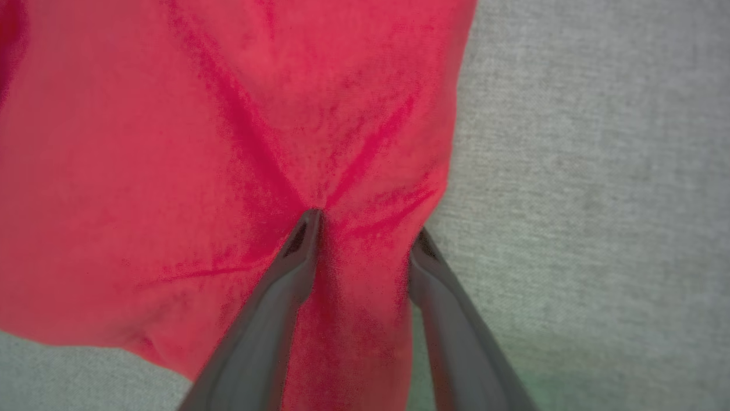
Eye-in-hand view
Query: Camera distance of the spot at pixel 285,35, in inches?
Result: ~4.2 inches
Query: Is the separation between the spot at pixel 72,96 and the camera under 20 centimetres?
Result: yes
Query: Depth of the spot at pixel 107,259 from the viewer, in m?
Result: ~0.114 metres
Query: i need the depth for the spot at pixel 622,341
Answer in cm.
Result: ~8.6 centimetres
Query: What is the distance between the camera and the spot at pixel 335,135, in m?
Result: ~0.102 metres
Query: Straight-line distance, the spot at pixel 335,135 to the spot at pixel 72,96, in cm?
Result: ~12.5 centimetres
